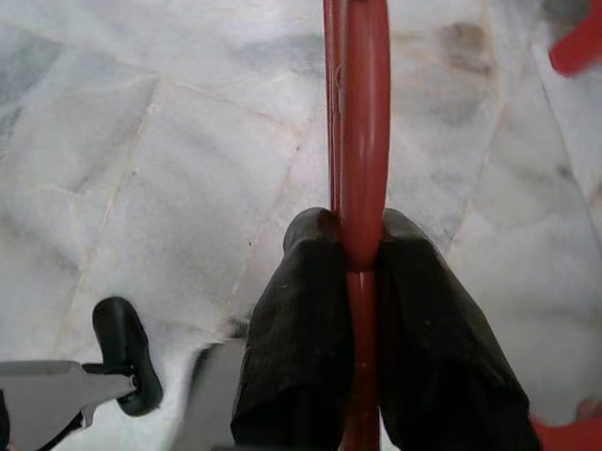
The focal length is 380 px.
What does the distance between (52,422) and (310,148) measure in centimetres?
50.8

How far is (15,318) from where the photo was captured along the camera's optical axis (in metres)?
0.619

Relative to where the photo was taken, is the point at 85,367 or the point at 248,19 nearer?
the point at 85,367

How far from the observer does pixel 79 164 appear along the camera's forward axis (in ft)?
2.122

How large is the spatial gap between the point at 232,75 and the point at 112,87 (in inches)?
8.38

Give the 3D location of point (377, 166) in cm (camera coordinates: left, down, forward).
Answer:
(-1.4, -1.0, 6.7)

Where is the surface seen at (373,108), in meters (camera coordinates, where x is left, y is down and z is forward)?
(-0.012, -0.019, 0.064)

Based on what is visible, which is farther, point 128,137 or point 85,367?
point 128,137

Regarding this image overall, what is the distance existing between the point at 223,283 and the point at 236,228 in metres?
0.093

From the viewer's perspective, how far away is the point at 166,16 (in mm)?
678

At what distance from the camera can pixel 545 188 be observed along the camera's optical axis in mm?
671

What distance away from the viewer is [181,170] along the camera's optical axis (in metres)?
0.647

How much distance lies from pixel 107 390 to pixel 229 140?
1.365 ft

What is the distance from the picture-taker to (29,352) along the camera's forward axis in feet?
2.012

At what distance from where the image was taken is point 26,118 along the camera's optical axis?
65.6 cm

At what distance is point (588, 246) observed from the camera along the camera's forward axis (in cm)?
66.7

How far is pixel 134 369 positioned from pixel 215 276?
0.184m

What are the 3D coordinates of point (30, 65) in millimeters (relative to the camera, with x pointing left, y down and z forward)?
(479, -279, 666)

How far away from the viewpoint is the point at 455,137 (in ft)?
2.192

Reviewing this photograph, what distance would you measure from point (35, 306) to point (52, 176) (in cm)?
22.0

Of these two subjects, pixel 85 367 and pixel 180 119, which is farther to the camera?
pixel 180 119
